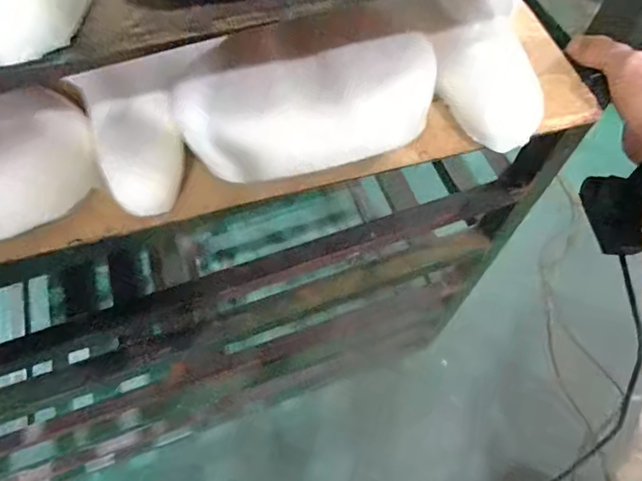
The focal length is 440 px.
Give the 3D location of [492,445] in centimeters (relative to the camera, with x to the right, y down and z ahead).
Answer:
(48.5, 57.9, 124.0)

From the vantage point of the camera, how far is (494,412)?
126.3cm

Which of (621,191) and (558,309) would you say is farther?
(558,309)

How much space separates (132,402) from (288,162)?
0.694 m

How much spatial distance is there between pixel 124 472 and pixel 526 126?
55.77 inches

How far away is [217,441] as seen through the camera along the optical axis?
51.03 inches

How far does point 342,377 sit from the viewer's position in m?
1.332

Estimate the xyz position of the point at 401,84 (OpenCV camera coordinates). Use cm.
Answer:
(5.8, -11.3, 31.8)

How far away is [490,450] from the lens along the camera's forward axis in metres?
1.236

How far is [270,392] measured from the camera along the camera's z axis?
1.323m

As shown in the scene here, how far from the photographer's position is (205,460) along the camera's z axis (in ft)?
4.223

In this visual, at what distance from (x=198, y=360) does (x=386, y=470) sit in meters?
0.819

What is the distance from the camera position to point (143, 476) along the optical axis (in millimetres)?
1282

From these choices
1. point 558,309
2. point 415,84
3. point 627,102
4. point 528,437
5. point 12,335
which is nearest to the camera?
point 415,84

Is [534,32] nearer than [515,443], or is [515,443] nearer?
[534,32]

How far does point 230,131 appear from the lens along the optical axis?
0.287 meters

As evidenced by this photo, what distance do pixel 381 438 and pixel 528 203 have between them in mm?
938

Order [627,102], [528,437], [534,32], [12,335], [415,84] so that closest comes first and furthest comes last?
[415,84]
[627,102]
[534,32]
[12,335]
[528,437]

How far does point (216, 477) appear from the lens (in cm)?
128.4

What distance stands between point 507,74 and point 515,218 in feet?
1.215

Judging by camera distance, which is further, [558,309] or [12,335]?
[558,309]

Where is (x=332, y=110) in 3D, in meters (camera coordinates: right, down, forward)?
(0.009, -0.091, 0.309)

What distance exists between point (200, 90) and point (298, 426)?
1.221 meters
